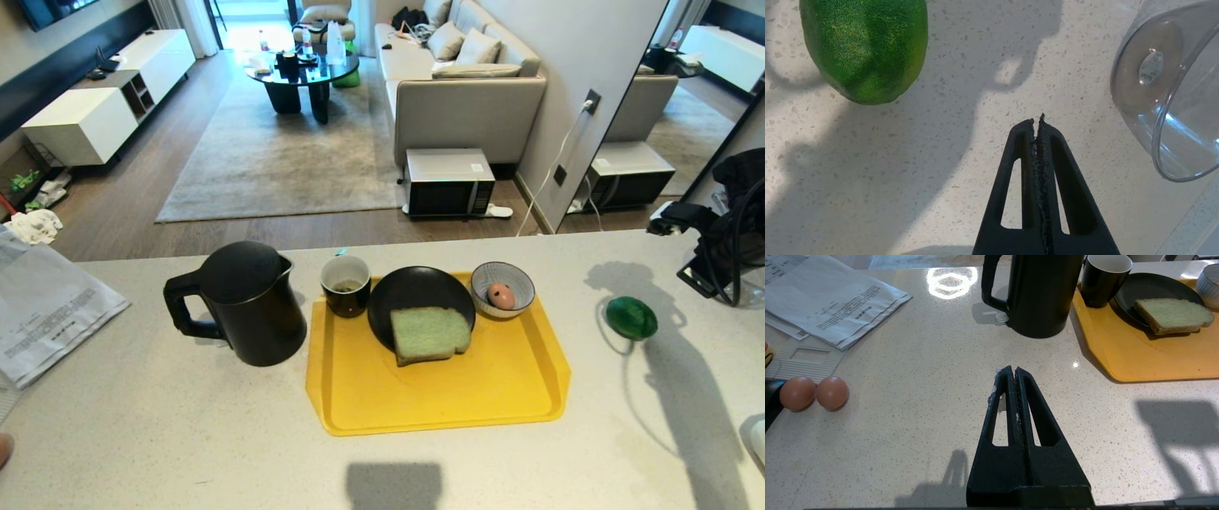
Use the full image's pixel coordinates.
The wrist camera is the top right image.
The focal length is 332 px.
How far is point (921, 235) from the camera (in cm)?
29.8
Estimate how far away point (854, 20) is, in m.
0.15
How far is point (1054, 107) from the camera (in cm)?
29.5
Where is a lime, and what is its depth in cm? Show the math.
Position in the image: (864, 31)
Endpoints: (803, 34), (927, 34)
Size in the image = 927 - 803 = 124 px
Physical size ≈ 5.8 cm
Depth = focal length · physical size / size in the image = 332 · 5.8 / 124 = 15.5 cm
